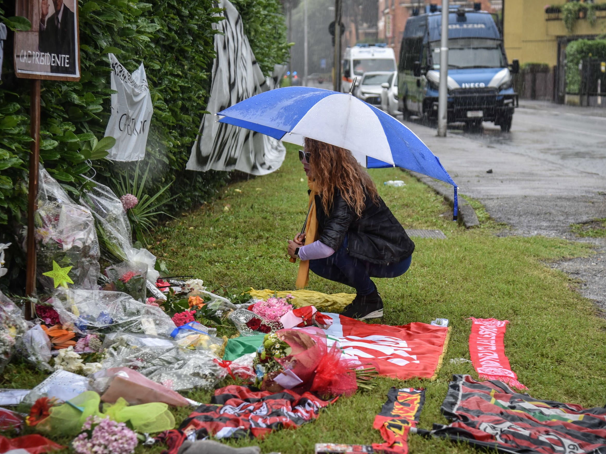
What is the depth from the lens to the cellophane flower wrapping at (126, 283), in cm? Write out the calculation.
Edges: (104, 270), (147, 270)
Actual size parallel to the image plane ≈ 27.7 cm
Size in pixels = 147 − 104 = 43 px
Focal length ≈ 730 px
Distance = focal length × actual size ÷ size in pixels = 730 × 27.7 ÷ 43 = 470.3 cm
